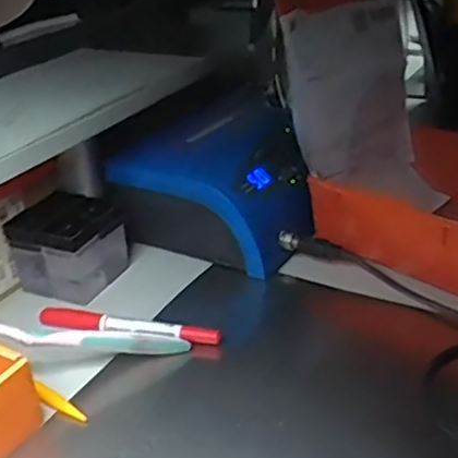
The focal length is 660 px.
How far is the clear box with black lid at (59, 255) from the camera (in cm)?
53.6
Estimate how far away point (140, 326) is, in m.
0.470
